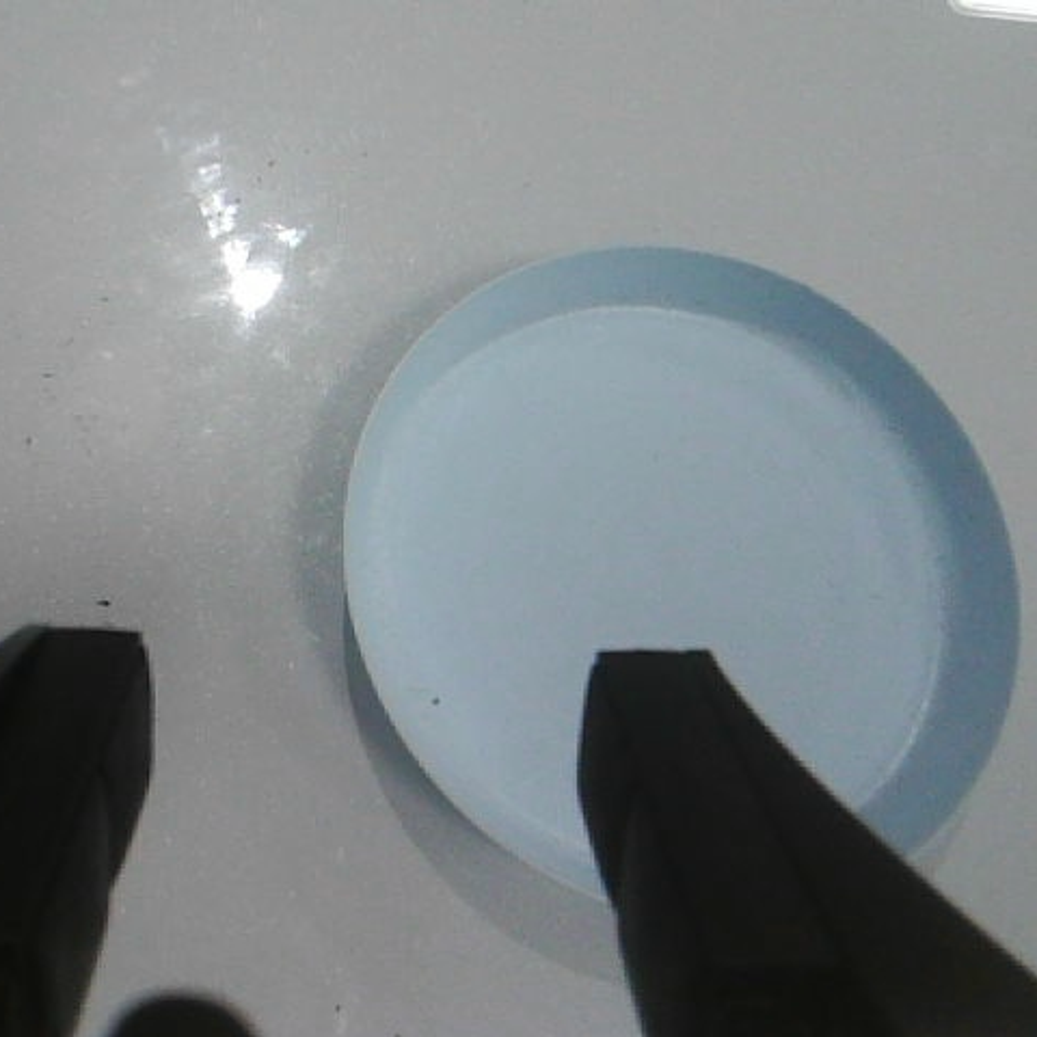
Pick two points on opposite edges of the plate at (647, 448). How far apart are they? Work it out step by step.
Actual size ≈ 18.5 cm
Edge pixels: (351, 608), (1002, 517)
Size in the image = √((1002 - 351)² + (608 - 517)²) = 657 px
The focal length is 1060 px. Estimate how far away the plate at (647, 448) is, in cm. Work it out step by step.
Distance from the camera = focal length × actual size / size in the image = 1060 × 18.5 / 657 = 29.8 cm
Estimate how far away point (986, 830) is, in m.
0.287
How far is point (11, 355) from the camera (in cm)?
31.7
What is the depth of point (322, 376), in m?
0.321
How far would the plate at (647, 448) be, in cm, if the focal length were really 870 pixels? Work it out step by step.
Distance from the camera = focal length × actual size / size in the image = 870 × 18.5 / 657 = 24.5 cm
